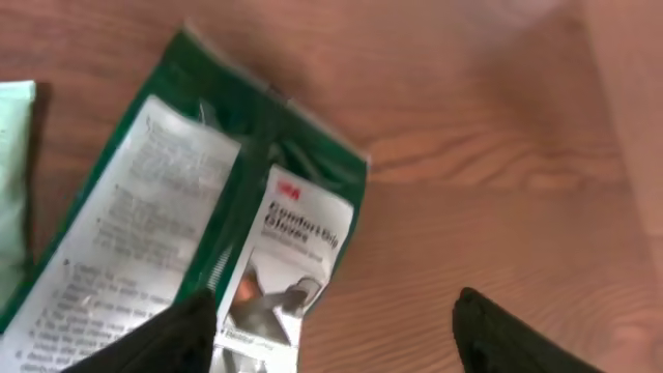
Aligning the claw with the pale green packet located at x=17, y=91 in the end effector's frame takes 14.1 centimeters to the left and 4.5 centimeters up.
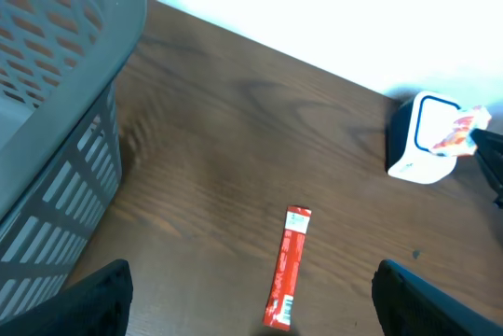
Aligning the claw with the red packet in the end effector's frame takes 3.3 centimeters to the right and 26.0 centimeters down.
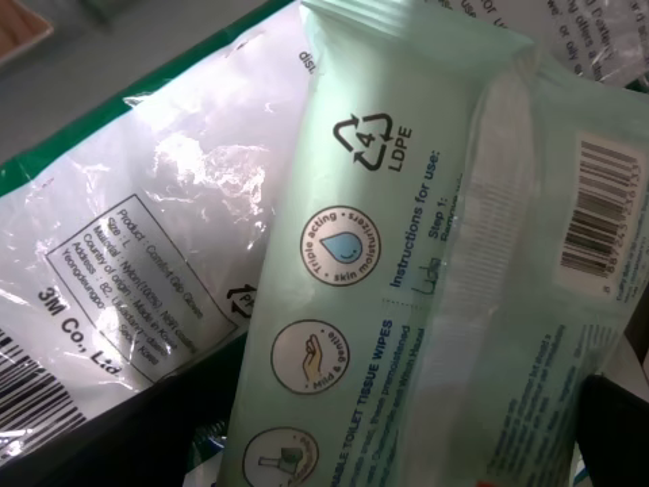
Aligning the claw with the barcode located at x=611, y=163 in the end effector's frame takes 4.5 centimeters to the right and 4.9 centimeters up.
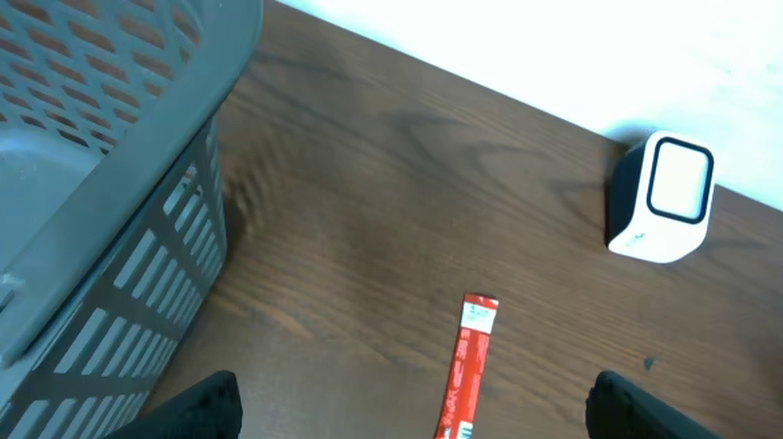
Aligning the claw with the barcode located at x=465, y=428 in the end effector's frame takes 4.7 centimeters to the right and 24.9 centimeters down.
